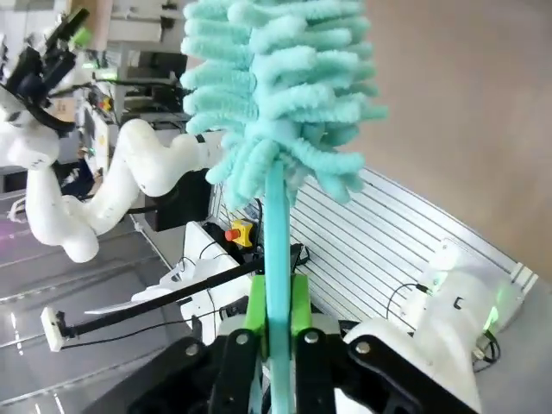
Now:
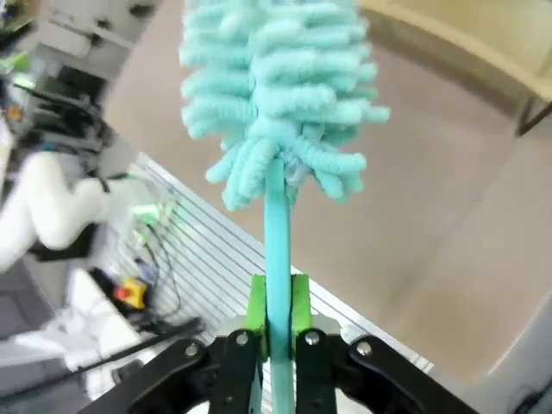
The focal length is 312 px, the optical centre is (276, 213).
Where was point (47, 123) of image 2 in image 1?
[140, 107]
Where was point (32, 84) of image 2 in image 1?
[114, 76]
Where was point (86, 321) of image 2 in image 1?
[197, 266]
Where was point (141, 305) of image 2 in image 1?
[249, 243]
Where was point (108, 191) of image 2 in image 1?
[203, 141]
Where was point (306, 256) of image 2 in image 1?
[389, 159]
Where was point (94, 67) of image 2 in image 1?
[172, 46]
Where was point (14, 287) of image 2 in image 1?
[135, 264]
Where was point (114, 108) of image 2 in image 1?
[192, 68]
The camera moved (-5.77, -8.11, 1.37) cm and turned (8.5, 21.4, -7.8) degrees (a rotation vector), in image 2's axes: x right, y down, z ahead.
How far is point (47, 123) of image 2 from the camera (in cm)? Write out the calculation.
Same point in image 1: (140, 107)
Lens distortion: too large to triangulate
Depth ~ 182.4 cm
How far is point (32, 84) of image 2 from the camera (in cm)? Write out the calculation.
Same point in image 1: (114, 76)
Lens distortion: too large to triangulate
Depth ~ 147.0 cm
